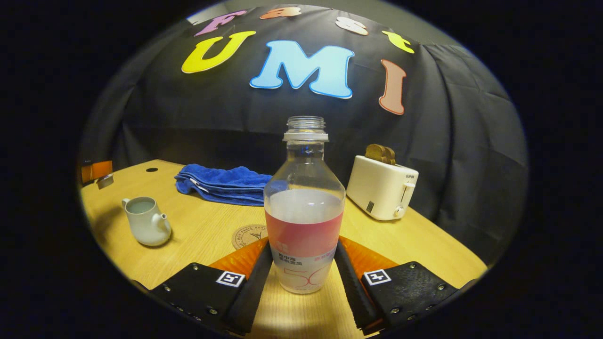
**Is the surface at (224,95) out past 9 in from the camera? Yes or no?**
Yes.

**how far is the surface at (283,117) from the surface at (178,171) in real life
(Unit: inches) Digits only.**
18.9

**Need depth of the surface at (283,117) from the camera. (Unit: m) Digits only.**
0.468

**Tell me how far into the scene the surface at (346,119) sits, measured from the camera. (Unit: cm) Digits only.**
48.2

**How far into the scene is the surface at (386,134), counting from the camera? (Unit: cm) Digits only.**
50.6

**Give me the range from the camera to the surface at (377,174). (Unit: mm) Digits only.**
358

